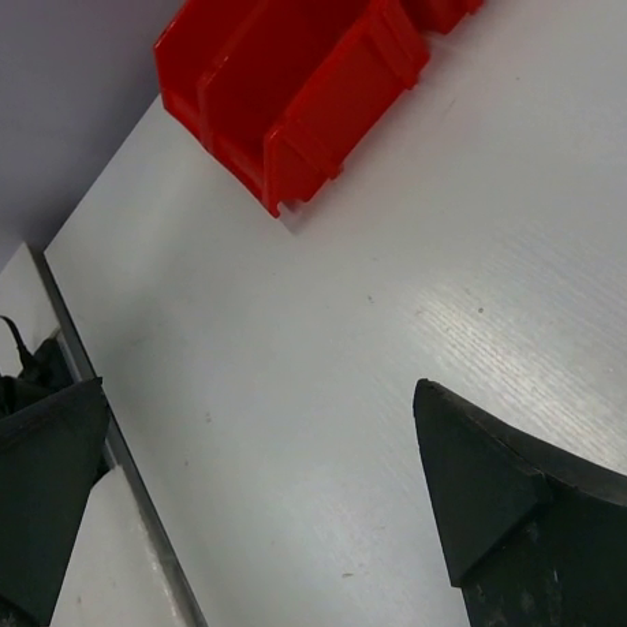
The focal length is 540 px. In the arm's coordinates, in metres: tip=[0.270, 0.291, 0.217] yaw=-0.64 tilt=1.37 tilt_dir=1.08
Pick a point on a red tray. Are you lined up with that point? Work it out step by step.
Red tray: pixel (277, 82)
Spot straight below the gripper: (478, 487)
Gap right in the image ≈ -0.108 m
Gap up in the image ≈ 0.346 m
Image right, in the arm's axes = (cos(yaw), sin(yaw)) = (cos(-0.64), sin(-0.64)) = (0.802, -0.597)
Image up, in the arm's axes = (-sin(yaw), cos(yaw)) = (0.597, 0.802)
Move = gap right * image right + gap up * image up = -0.108 * (0.802, -0.597) + 0.346 * (0.597, 0.802) = (0.120, 0.342) m
Goal = tip + move = (0.270, 0.291) + (0.120, 0.342) = (0.390, 0.633) m
Distance to move = sqrt(0.120^2 + 0.342^2) = 0.362 m
Lined up (within 0.02 m)? 0.362 >= 0.02, so no
